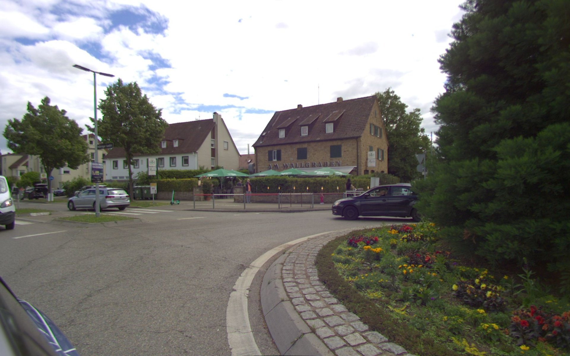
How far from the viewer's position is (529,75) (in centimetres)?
428

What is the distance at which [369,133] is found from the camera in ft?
115

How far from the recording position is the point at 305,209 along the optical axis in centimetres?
1733

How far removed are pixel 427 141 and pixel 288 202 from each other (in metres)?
35.0

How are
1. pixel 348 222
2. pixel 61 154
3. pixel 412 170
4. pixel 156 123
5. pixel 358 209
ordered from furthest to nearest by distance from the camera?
1. pixel 412 170
2. pixel 61 154
3. pixel 156 123
4. pixel 358 209
5. pixel 348 222

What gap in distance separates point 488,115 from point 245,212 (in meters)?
14.2

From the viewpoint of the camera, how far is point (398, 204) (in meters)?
11.4

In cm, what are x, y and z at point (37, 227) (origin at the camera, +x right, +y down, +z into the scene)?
(-906, 185, 1105)

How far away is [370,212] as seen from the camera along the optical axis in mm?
11828

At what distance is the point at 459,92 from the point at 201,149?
1615 inches

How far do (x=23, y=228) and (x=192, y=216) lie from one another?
6474 mm

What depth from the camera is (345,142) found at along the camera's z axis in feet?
109

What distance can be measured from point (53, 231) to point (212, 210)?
8696 mm

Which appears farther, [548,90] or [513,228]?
[548,90]

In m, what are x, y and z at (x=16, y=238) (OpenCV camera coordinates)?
(-7.51, 1.70, 8.42)

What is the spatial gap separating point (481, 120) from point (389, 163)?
4732 cm

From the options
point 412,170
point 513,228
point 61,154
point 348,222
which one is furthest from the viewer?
point 412,170

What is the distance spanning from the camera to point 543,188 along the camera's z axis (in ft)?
11.6

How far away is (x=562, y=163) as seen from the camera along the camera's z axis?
325 centimetres

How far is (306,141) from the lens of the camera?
117ft

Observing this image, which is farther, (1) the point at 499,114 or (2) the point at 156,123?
(2) the point at 156,123

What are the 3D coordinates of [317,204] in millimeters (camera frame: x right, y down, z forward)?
(2486, 1837, 20189)

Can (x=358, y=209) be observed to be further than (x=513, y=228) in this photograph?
Yes
